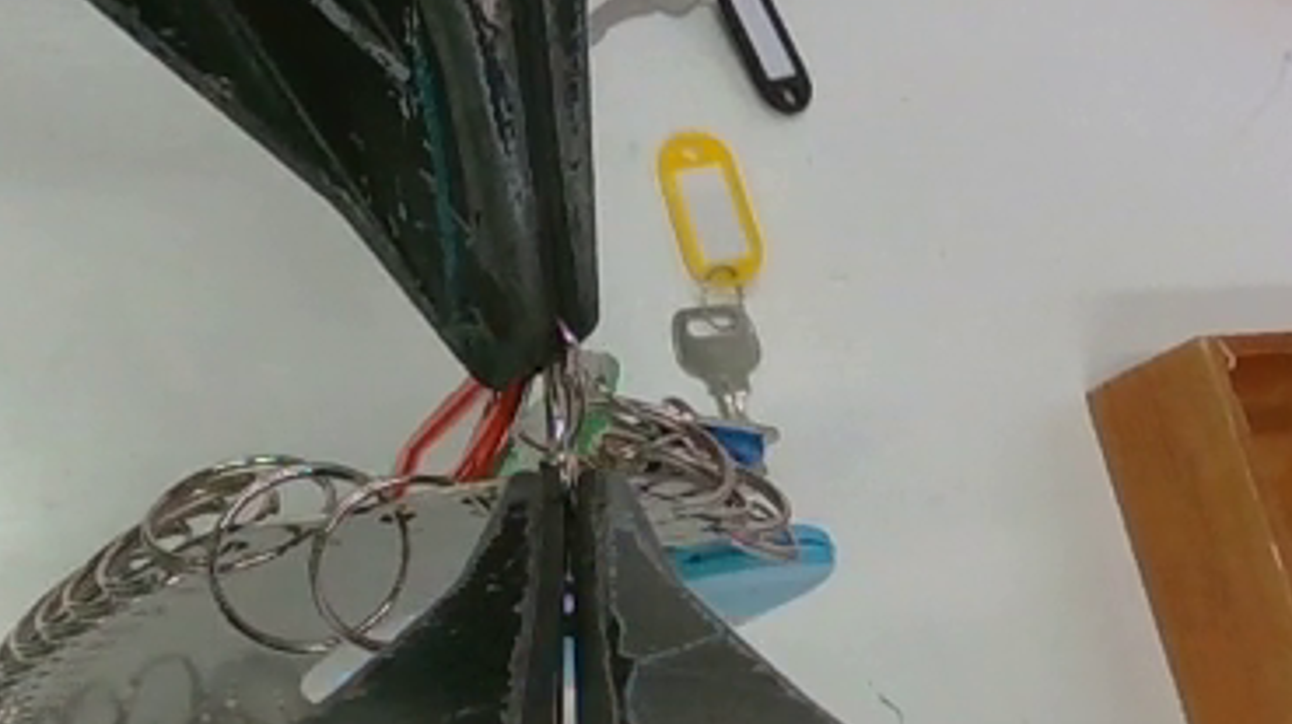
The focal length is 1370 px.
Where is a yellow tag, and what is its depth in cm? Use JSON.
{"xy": [712, 215], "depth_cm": 38.5}
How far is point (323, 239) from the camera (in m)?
0.34
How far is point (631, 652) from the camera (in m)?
0.09
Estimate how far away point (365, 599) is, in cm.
15.7
